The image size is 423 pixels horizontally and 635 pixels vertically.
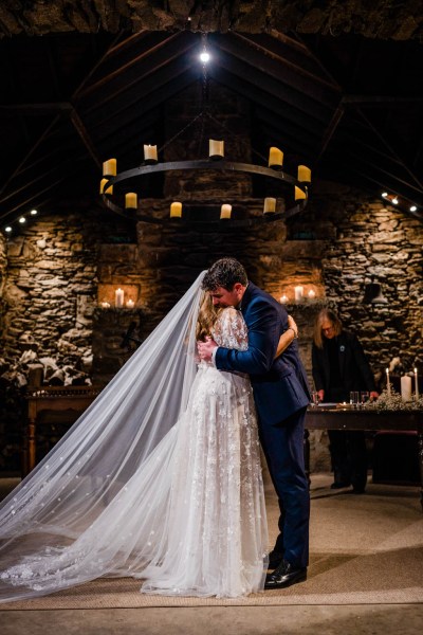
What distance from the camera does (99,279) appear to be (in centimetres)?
835

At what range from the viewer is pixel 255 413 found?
294 centimetres

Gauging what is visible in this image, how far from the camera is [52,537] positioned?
3.13m

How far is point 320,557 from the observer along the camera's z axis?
126 inches

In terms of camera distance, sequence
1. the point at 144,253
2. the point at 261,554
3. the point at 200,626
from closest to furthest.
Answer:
the point at 200,626 < the point at 261,554 < the point at 144,253

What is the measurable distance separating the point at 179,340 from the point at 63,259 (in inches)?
254

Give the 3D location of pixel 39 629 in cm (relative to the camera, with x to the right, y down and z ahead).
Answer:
(-63, 115, 213)

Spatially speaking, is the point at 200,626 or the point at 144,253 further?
the point at 144,253

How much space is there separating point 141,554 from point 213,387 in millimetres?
896

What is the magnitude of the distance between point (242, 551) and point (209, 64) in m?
7.32

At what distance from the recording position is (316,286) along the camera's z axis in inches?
329

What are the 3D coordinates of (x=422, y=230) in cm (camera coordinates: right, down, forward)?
(336, -139, 917)

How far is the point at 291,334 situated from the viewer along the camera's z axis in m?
2.99

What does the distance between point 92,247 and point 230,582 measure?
742cm

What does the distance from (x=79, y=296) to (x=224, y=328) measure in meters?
6.56

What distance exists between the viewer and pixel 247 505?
9.03 ft

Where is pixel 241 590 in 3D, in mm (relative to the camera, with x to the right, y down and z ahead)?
(131, 1182, 2500)

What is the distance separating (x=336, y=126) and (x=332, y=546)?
5590mm

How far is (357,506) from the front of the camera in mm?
4691

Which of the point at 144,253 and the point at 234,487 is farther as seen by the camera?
the point at 144,253

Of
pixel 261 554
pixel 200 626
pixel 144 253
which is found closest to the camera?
pixel 200 626

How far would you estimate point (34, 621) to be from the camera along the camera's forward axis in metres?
2.20

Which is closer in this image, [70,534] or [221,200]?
[70,534]
